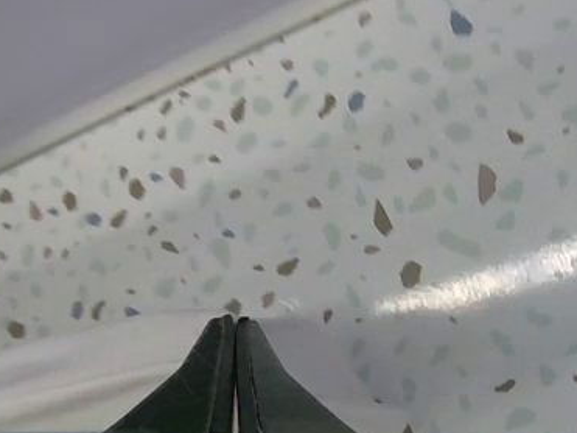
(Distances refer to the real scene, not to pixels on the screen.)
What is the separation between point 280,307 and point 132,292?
0.133m

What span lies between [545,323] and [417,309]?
0.082 m

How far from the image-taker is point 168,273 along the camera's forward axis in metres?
0.502

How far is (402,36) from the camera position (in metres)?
0.468

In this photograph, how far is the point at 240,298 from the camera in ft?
1.570

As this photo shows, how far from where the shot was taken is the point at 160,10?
47.1 centimetres

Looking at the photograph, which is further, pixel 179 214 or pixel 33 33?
pixel 179 214

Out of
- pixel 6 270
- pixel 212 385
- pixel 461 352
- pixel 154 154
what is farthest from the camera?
pixel 6 270

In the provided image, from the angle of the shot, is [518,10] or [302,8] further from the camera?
[302,8]

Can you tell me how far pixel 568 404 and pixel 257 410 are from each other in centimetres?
37.4

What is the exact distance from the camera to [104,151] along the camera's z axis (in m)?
0.538

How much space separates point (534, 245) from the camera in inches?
16.49

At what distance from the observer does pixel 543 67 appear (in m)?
0.434

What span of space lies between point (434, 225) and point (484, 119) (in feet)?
0.265

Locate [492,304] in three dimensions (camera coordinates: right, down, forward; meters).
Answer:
(0.137, 0.060, 0.421)

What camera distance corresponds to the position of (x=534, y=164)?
0.427 metres

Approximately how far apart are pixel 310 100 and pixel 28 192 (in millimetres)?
279

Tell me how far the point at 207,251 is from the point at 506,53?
0.863ft

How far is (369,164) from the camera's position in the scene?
1.515ft

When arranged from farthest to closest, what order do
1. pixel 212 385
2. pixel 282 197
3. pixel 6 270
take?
1. pixel 6 270
2. pixel 282 197
3. pixel 212 385

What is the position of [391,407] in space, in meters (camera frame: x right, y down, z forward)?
(0.072, 0.135, 0.431)

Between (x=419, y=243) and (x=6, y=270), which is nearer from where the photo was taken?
(x=419, y=243)

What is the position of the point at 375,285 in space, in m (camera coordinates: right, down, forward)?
(0.062, 0.050, 0.447)
